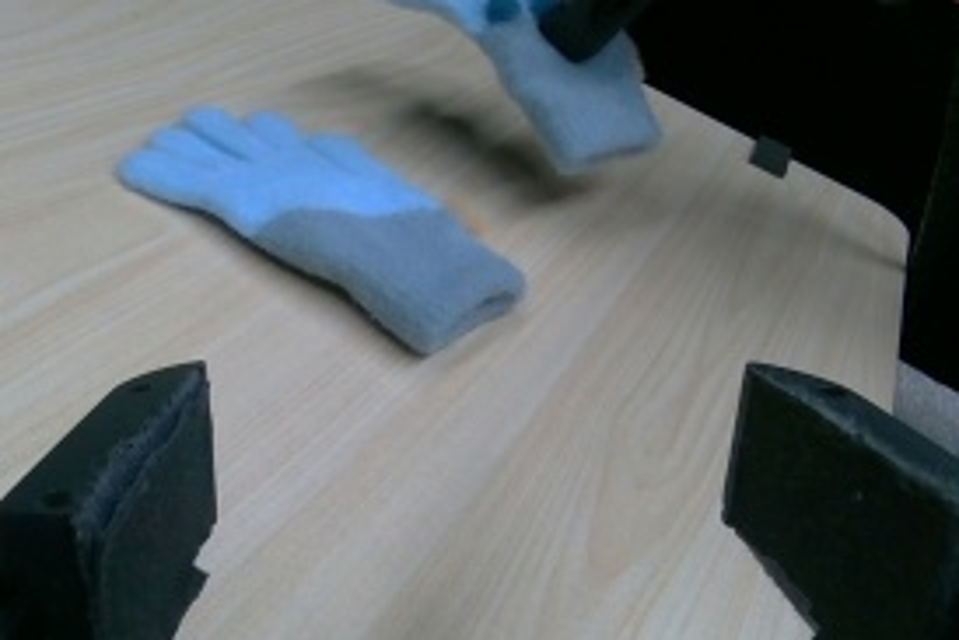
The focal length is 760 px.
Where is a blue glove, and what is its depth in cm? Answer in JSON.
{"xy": [299, 190], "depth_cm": 25.0}
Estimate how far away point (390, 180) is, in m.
0.277
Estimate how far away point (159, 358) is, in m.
0.197
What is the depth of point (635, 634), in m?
0.177
